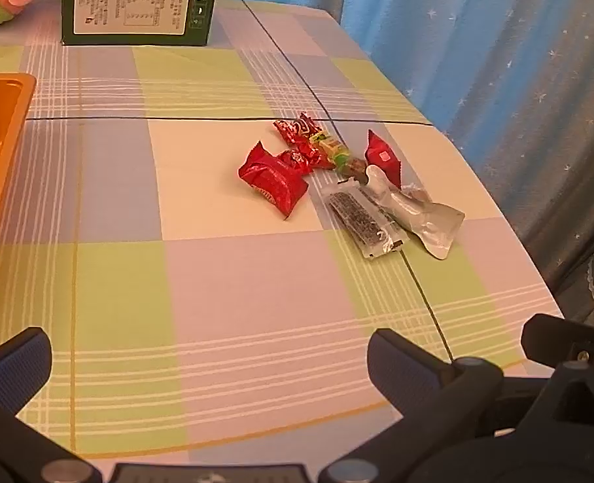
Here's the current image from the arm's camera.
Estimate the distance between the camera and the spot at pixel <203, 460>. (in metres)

About 0.280 m.

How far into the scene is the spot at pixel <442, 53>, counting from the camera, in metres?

About 0.984 m.

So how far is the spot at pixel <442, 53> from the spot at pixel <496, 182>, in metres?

Estimated: 0.456 m.

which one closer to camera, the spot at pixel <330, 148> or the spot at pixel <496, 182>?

The spot at pixel <330, 148> is in front.

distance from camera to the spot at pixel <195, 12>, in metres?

Maybe 0.597 m.

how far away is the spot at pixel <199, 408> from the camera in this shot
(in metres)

0.302 m.

